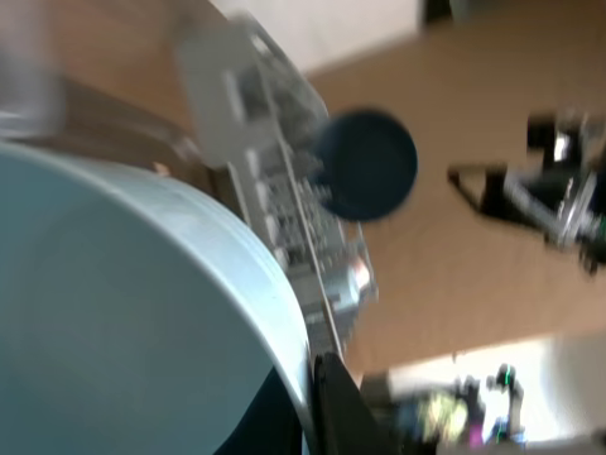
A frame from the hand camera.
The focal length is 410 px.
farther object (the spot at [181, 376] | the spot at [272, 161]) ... the spot at [272, 161]
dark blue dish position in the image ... [368, 166]
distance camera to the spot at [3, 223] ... 0.110 m
